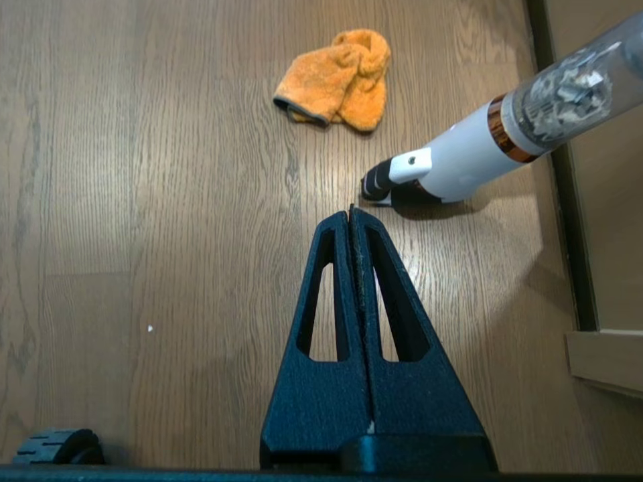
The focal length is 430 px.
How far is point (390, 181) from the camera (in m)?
0.539
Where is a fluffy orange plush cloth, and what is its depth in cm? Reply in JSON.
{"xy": [331, 91], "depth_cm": 63.9}
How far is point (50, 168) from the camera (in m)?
0.661
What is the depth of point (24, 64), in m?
0.694
